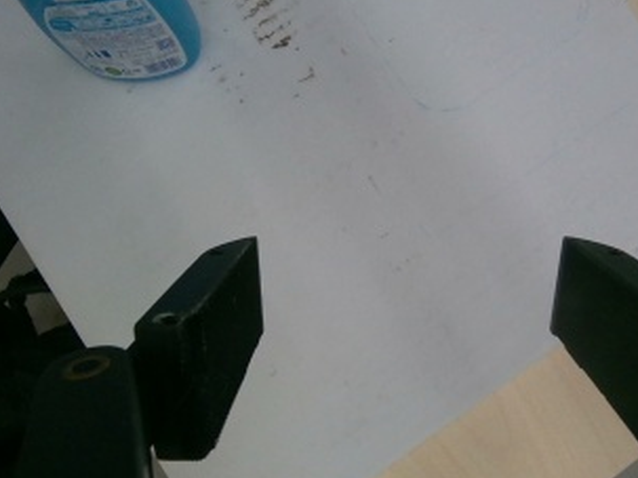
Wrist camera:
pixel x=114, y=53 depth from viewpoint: 12 inches
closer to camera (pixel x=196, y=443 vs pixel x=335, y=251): Pixel x=196, y=443
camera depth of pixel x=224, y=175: 14 inches
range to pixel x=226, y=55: 14 inches
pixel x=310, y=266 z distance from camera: 13 inches
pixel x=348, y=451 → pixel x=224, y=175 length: 9 inches
